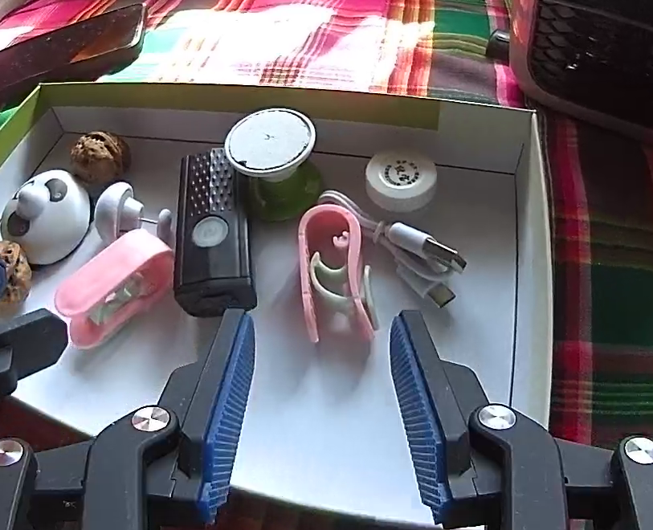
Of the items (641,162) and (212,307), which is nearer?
(212,307)

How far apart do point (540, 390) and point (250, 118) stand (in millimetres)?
138

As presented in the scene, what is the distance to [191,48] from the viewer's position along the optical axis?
0.902 feet

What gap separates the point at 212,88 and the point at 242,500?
15.9 cm

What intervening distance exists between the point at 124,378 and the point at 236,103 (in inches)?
4.71

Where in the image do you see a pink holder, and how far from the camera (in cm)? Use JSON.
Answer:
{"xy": [332, 273], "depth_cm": 16.4}

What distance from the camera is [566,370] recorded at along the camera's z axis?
15.1cm

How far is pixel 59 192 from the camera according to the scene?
188 millimetres

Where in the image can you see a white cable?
(413, 242)

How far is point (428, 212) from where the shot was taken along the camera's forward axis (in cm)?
18.9

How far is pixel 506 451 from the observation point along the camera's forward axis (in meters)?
0.075

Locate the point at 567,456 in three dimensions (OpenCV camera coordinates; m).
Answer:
(0.043, 0.036, 0.077)

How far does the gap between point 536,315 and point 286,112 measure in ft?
0.381

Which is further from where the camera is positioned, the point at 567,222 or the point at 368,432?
the point at 567,222

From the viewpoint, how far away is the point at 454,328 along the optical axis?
0.531 ft

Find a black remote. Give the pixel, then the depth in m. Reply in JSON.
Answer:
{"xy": [210, 234], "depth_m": 0.165}

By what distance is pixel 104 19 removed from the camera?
30.0cm

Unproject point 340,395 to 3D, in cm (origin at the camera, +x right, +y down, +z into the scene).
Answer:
(0.4, 4.2, 15.3)

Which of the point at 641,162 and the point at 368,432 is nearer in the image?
the point at 368,432

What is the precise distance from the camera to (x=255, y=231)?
19.2cm
